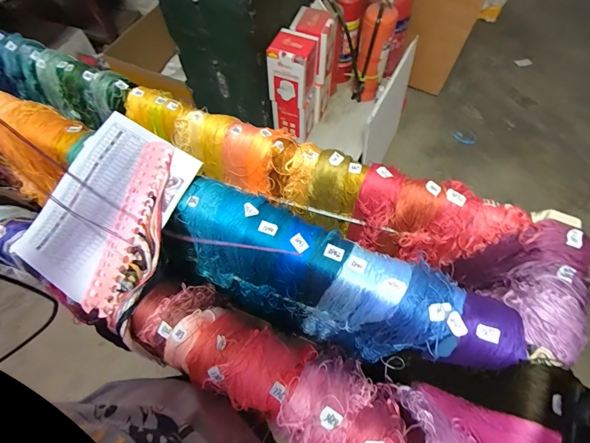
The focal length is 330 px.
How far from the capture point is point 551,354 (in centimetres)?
42.8

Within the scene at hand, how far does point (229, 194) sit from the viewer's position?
1.746ft

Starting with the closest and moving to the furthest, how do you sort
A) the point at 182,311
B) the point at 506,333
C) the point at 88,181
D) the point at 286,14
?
the point at 506,333 < the point at 182,311 < the point at 88,181 < the point at 286,14

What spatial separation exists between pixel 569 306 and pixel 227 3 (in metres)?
1.099

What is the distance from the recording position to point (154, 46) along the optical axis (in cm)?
154.2

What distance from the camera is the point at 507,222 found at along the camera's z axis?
21.41 inches

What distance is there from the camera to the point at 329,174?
633 mm

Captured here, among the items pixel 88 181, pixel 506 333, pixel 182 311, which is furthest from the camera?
pixel 88 181

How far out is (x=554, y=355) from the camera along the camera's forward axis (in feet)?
1.405

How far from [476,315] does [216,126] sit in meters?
0.583

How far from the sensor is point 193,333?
1.564 feet

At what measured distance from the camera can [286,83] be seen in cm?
116.7

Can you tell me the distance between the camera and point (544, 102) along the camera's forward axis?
2.042 metres

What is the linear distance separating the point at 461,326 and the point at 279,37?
41.92 inches

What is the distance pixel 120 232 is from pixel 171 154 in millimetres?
151

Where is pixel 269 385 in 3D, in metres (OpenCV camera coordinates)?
(-0.036, 0.226, 0.447)

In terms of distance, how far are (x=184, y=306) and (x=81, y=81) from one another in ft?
1.947

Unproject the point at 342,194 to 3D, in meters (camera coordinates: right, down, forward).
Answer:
(0.094, -0.054, 0.644)

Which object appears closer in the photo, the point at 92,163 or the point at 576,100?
the point at 92,163

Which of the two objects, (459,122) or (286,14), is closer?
(286,14)

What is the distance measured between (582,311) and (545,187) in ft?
5.665

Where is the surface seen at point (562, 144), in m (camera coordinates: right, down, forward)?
(1.558, -0.450, 1.885)

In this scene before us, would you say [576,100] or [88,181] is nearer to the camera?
[88,181]
